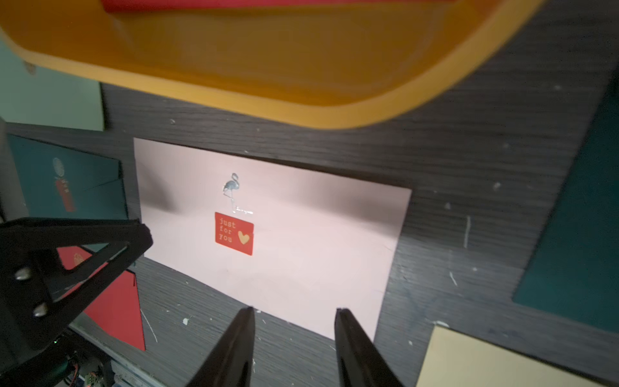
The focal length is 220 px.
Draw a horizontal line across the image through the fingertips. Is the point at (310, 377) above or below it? Below.
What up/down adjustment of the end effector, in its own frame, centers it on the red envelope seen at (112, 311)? 6.7 in down.
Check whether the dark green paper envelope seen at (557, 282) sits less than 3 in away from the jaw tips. No.
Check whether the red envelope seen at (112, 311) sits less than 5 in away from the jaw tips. No.
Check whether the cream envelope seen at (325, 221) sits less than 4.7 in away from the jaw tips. Yes.
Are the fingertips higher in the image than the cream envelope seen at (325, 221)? No.
